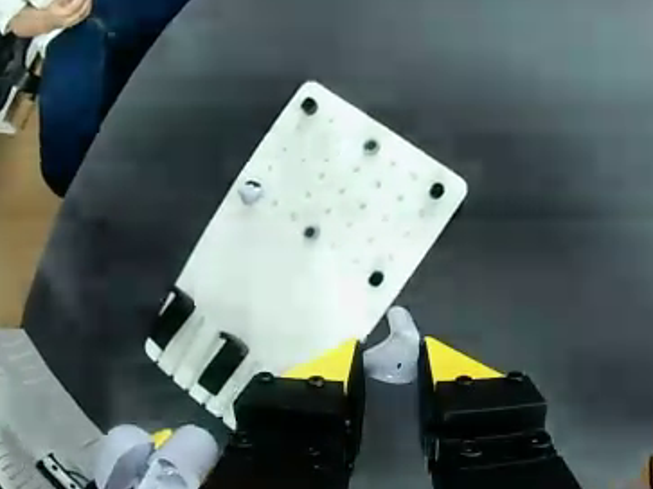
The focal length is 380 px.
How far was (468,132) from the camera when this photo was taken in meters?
0.275

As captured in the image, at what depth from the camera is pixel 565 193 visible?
25.9cm

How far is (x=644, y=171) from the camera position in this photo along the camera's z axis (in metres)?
0.241

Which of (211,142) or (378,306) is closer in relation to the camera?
(378,306)

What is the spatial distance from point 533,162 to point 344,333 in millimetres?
203

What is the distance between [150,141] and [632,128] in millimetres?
451

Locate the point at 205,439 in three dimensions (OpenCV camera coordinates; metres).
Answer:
(-0.059, 0.090, 0.154)

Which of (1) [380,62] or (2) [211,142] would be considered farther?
(2) [211,142]

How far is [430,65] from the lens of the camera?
0.279 meters

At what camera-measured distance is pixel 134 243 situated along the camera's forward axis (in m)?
0.345

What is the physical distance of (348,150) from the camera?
0.950ft

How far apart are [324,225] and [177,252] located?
0.144m

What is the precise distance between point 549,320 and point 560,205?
95mm

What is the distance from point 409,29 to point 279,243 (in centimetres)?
21.0

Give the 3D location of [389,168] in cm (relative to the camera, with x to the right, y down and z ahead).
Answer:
(4.7, -5.8, 28.3)

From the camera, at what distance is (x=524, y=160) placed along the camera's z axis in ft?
0.873

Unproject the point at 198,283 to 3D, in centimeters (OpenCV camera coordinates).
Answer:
(-11.3, 3.5, 32.2)

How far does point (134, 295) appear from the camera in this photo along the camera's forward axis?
1.141 ft

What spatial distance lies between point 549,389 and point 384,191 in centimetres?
22.0

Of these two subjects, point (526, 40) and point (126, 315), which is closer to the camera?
point (526, 40)

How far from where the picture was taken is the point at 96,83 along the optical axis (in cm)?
67.6
